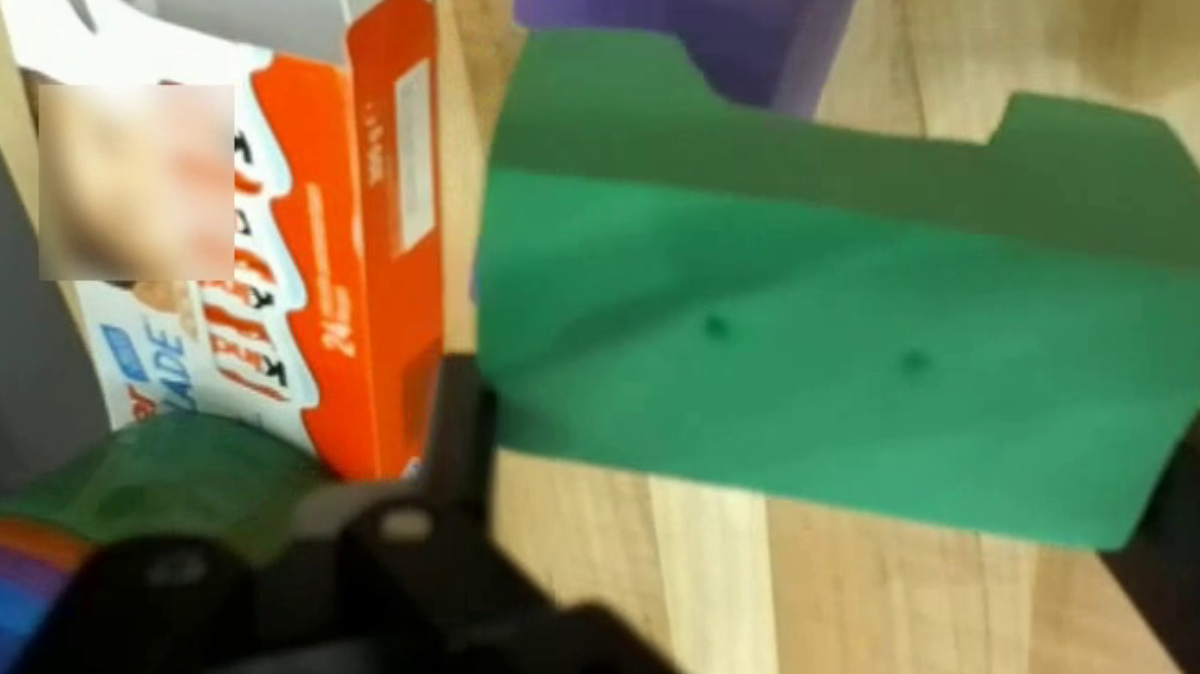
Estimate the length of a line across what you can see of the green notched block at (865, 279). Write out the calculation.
True size ~ 4.0 cm
Edges: (830, 502), (889, 138)
Size in the image = sqrt((889 - 830)**2 + (502 - 138)**2) = 369 px
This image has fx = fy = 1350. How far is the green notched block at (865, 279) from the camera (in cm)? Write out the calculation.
Depth = focal length * true size / size in the image = 1350 * 4.0 / 369 = 14.6 cm
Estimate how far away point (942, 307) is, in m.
0.133
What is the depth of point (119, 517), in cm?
26.4
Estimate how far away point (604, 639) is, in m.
0.096
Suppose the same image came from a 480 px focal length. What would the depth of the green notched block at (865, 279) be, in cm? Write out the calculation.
Depth = focal length * true size / size in the image = 480 * 4.0 / 369 = 5.2 cm
